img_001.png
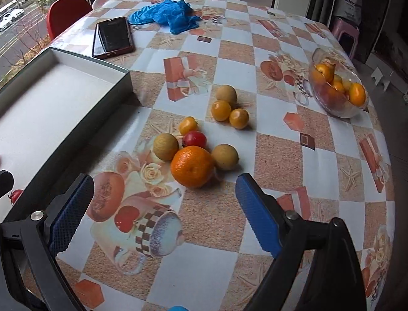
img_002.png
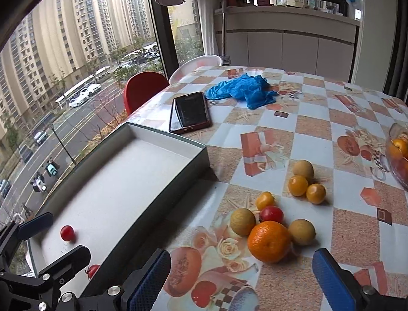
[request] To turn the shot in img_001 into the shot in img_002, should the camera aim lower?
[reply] no
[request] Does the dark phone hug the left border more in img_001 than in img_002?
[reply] yes
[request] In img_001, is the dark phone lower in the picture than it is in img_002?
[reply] no
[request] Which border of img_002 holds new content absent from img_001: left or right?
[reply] left
